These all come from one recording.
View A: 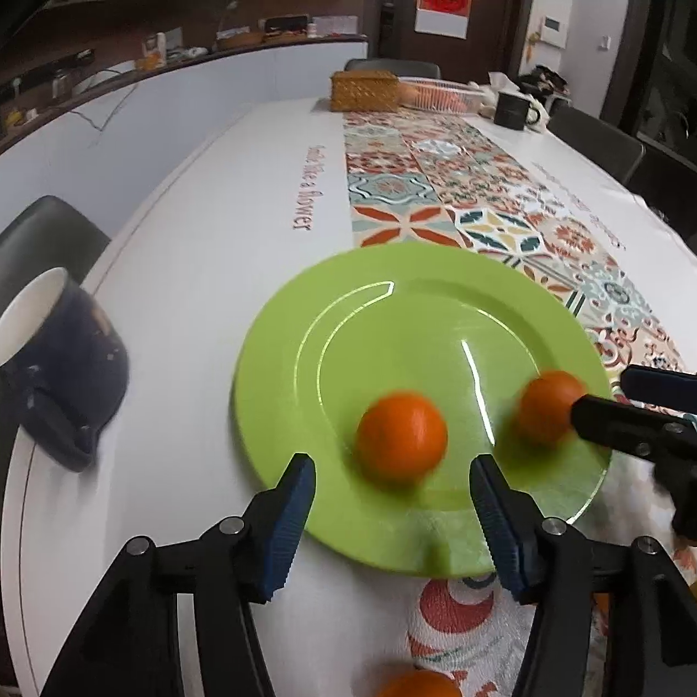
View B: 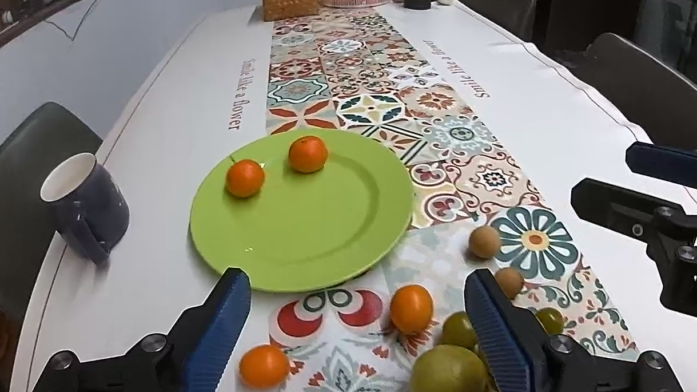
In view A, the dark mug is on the right.
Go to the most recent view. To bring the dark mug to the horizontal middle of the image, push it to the right.
